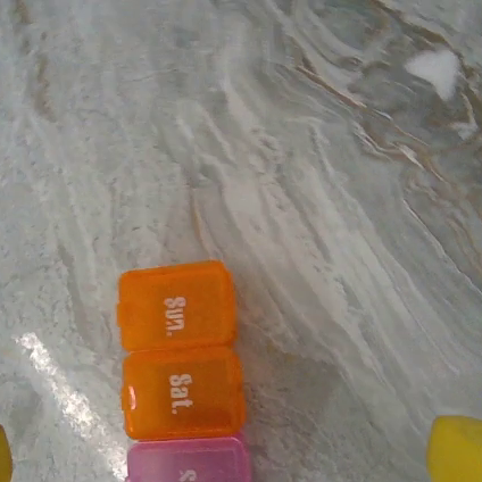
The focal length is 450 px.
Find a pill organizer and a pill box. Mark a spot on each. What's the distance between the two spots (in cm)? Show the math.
Pill organizer: pixel (179, 392), depth ≈ 14.6 cm
Pill box: pixel (175, 306), depth ≈ 15.1 cm
Gap in the image plane ≈ 2.8 cm
Depth gap = 15.1 − 14.6 = 0.5 cm
Straight-line distance = √(gap in the image plane² + depth gap²) = √(2.8² + 0.5²) = 2.8 cm
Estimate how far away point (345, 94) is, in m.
0.179
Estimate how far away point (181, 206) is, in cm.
18.1
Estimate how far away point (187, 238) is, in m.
0.179
